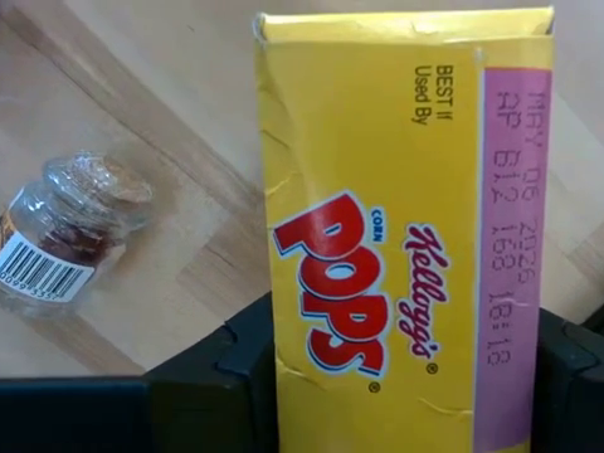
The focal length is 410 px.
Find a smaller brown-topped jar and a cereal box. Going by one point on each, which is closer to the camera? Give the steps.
Smaller brown-topped jar: pixel (53, 243), depth ≈ 14.3 cm
Cereal box: pixel (405, 95), depth ≈ 5.3 cm
Depths: 5.3 < 14.3
Answer: cereal box
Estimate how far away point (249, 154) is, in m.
0.174
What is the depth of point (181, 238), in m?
0.180
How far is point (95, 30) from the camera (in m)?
0.165
